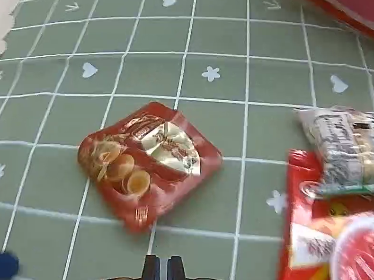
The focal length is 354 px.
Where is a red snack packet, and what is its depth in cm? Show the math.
Position in the image: (149, 163)
Opposite edges: (102, 196), (188, 121)
Apparent size = √((188 − 102)² + (196 − 121)²) = 114 px
Physical size ≈ 7.2 cm
Depth = focal length × physical size ÷ apparent size = 354 × 7.2 ÷ 114 = 22.4 cm
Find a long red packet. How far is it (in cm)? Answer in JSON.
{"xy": [303, 239], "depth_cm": 18.4}
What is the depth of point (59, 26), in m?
0.313
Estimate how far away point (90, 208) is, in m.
0.223
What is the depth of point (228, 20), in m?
0.281
